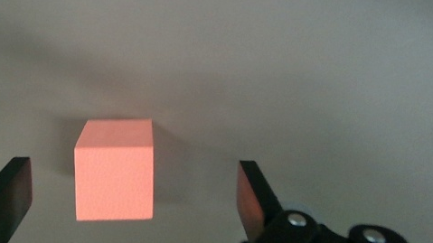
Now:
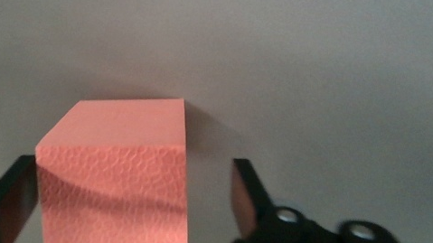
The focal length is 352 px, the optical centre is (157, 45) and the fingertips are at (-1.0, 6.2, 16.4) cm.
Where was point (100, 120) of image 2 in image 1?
[103, 135]
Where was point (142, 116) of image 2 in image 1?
[126, 131]
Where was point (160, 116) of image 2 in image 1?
[138, 130]
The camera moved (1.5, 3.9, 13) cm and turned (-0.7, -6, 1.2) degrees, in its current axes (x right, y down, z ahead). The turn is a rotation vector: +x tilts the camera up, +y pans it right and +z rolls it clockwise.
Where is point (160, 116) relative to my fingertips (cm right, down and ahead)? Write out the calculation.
Match in image 1: (138, 130)
Lens distortion: small
Without the rotation = (138, 130) rotated by (0.7, 6, -1.2) degrees = (177, 125)
Parallax in x = 177 − 160 = 17 px
Pixels from centre = 177 − 157 = 20 px
Depth = (focal length × move right − pixels from centre × move ahead) / parallax = (352 × 1.5 − 20 × 13) / 17 = (528 − 260) / 17 = 268 / 17 = 15.8 cm
Right of the camera = (x − centre x) × depth / focal length = (160 − 157) × 15.8 / 352 = 0.1 cm
Down from the camera = (y − centre y) × depth / focal length = (116 − 45) × 15.8 / 352 = 3.2 cm
From the fingertips = (right, down, depth) − fingertips = (0.1, 3.2, 15.8) − (-1.0, 6.2, 16.4) = (1.1, -3.0, -0.6) cm
Between the fingers? no
